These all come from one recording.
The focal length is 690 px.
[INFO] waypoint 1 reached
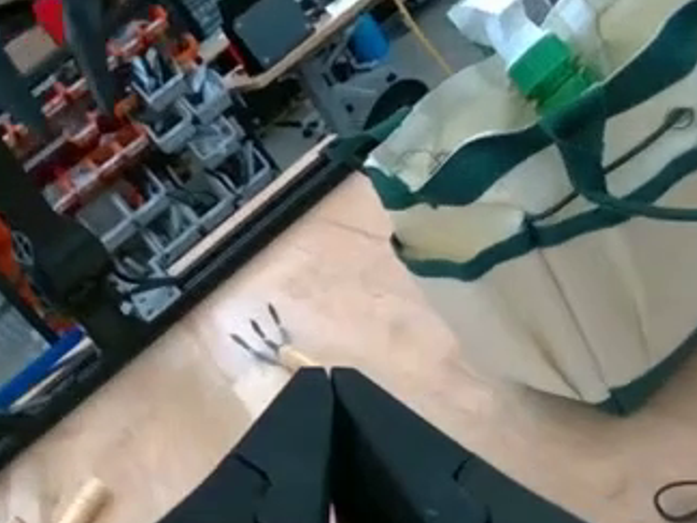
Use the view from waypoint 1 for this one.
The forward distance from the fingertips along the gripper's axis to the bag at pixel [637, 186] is 16.7 centimeters.
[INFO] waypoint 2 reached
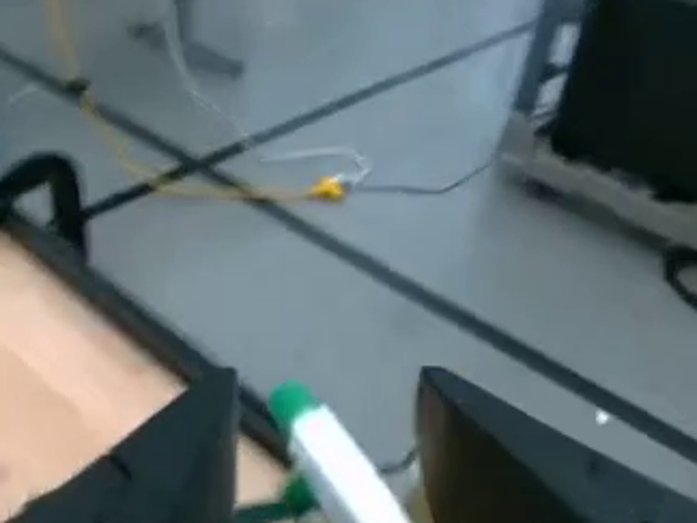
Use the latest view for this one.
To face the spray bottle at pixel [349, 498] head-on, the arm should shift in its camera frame down.
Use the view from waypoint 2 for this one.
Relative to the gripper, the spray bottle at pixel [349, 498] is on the right.
